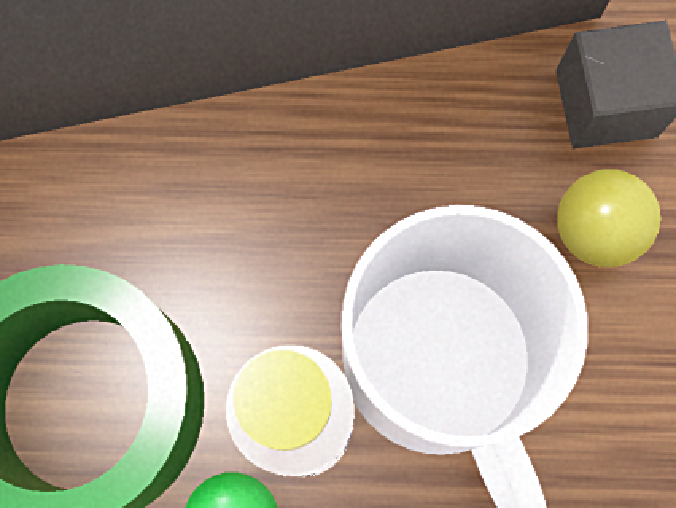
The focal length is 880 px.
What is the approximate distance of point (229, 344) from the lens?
0.40 meters

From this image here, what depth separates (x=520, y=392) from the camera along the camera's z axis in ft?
1.28

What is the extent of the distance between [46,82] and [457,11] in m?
0.19

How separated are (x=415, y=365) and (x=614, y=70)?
15.5cm

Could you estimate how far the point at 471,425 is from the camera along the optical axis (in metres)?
0.39

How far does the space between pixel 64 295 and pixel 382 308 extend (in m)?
0.14

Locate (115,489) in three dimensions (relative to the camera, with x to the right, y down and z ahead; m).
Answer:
(-0.086, 0.091, 0.337)

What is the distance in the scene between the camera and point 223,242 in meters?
0.41

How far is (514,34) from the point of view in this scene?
43.5cm

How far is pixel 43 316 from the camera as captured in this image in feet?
1.23

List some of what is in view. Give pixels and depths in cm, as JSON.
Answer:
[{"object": "bottle", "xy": [290, 411], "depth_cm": 26.4}, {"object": "mug", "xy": [465, 343], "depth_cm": 39.5}, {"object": "block", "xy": [621, 85], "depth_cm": 38.5}]

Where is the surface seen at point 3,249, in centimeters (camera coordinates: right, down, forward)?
(-15.8, -0.2, 41.1)

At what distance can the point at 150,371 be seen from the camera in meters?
0.35

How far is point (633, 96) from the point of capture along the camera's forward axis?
0.38 meters
